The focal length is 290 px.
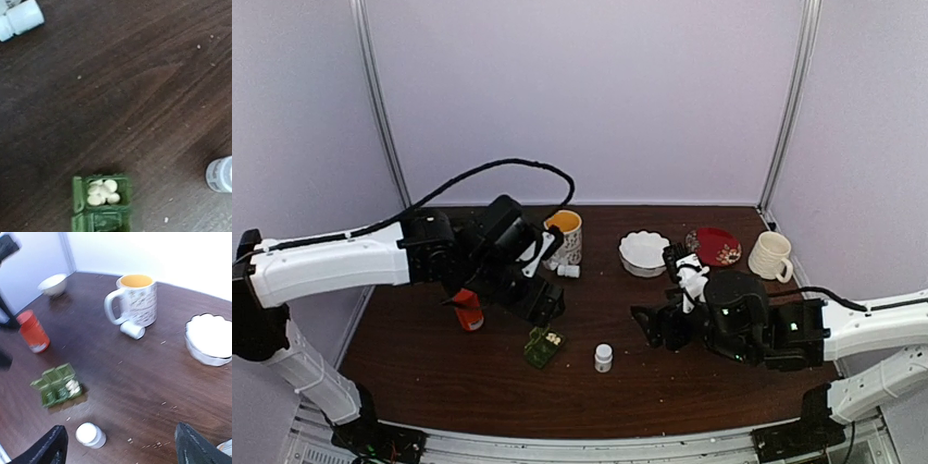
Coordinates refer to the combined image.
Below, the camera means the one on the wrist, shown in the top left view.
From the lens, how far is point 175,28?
30.4 cm

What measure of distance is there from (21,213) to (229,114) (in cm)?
22.8

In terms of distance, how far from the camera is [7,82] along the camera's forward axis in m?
0.286

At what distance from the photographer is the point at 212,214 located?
0.259m

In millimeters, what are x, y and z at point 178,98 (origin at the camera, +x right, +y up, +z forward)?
(61, 18, 285)

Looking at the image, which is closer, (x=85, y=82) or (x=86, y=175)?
(x=86, y=175)

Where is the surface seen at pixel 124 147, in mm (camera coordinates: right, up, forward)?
(8, -30, 273)

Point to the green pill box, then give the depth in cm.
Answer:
(101, 223), 25.4 cm

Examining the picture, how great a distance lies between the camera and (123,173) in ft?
0.877

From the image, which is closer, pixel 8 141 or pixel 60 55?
pixel 8 141

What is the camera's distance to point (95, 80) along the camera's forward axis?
288 millimetres

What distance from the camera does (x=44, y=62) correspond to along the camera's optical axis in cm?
29.2

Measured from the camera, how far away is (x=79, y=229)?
0.235 meters

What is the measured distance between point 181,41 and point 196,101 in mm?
69

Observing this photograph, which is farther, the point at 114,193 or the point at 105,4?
the point at 105,4

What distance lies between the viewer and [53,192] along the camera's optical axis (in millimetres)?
262

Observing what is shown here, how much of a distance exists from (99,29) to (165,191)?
0.587ft

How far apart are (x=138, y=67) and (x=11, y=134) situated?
143mm
